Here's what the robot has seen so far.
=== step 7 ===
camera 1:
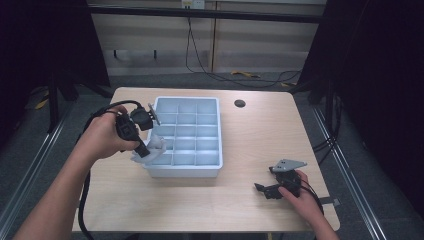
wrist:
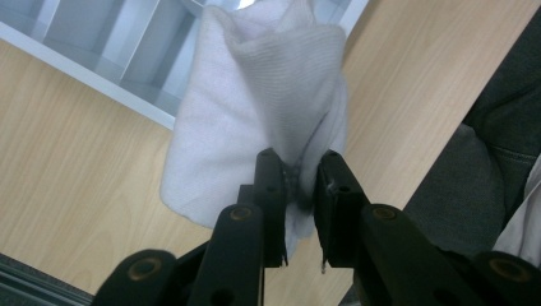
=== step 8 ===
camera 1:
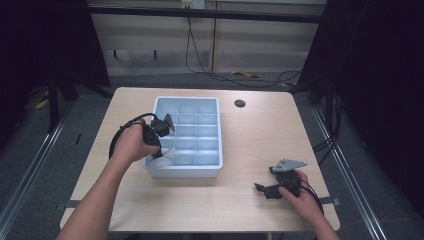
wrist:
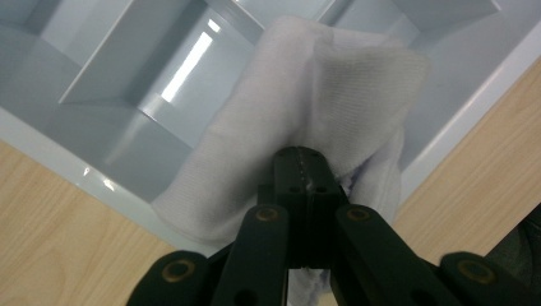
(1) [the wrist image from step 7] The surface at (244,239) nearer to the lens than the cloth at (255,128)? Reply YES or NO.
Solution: YES.
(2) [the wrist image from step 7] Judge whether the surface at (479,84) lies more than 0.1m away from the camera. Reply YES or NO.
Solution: YES.
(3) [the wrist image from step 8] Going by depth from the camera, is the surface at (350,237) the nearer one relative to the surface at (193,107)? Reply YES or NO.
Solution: YES.
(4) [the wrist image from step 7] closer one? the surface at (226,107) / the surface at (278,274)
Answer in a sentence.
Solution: Looking at the surface at (226,107) and the surface at (278,274), the camera sits closer to the surface at (226,107).
